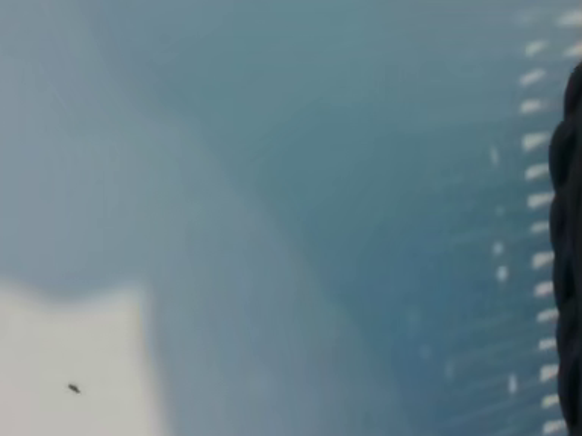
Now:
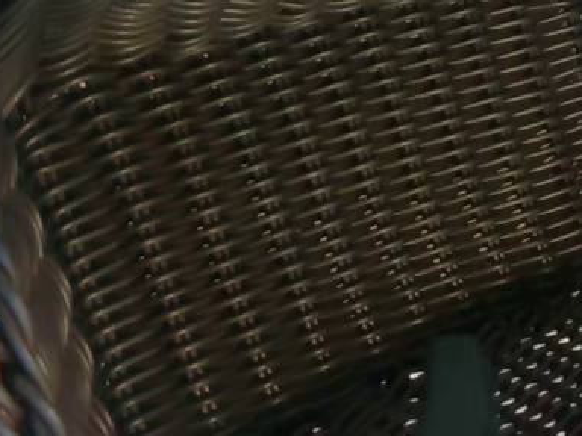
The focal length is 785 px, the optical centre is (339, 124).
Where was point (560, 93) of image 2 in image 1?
out of view
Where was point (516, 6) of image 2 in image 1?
out of view
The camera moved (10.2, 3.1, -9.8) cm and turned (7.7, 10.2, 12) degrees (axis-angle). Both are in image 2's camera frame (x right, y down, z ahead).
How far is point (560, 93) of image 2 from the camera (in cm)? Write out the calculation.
In image 1: out of view, so can't triangulate
Depth ~ 35.2 cm
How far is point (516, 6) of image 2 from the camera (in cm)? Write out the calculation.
In image 1: out of view, so can't triangulate
Depth ~ 33.9 cm
